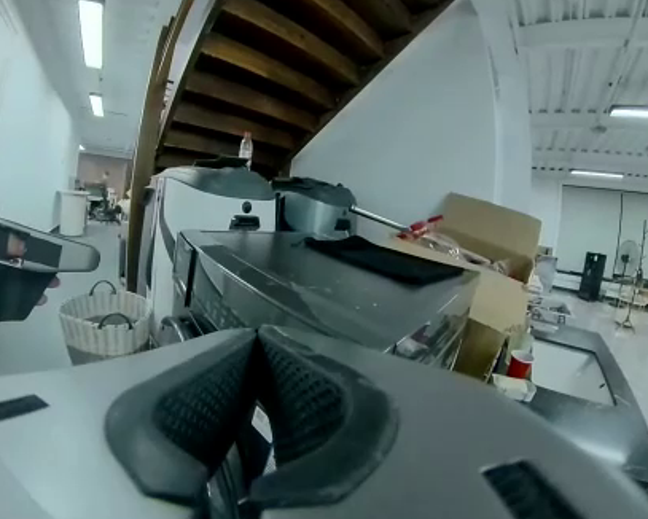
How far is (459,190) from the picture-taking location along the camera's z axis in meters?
1.411

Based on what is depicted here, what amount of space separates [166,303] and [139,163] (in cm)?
121.8

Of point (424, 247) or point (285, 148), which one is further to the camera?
point (285, 148)

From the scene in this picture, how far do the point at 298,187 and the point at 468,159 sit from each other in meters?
1.052

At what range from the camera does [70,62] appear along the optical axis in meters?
1.265

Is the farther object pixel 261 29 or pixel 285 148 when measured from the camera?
pixel 285 148

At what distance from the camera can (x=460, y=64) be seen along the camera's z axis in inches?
46.56

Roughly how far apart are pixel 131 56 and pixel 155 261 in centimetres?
280.0

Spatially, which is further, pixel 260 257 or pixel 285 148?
pixel 285 148

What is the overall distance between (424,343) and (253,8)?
60.63 inches

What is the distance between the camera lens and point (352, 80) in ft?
5.007

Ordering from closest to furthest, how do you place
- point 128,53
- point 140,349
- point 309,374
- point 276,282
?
point 309,374 < point 276,282 < point 140,349 < point 128,53

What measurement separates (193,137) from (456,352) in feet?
6.591

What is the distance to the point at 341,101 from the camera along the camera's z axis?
1719mm

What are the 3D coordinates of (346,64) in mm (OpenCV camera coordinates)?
(238, -1364, 1410)

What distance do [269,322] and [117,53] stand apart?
343.9 cm

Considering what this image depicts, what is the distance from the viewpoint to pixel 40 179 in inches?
62.49

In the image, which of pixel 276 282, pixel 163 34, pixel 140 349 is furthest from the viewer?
pixel 163 34

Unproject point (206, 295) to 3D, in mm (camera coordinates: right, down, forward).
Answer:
(-202, 70, 393)

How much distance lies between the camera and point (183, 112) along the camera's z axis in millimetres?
1243

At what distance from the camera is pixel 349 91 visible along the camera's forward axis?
1655 mm

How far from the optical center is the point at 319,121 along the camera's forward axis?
1883mm

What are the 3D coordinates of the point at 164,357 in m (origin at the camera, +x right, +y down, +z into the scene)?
(-0.053, 0.037, 0.072)
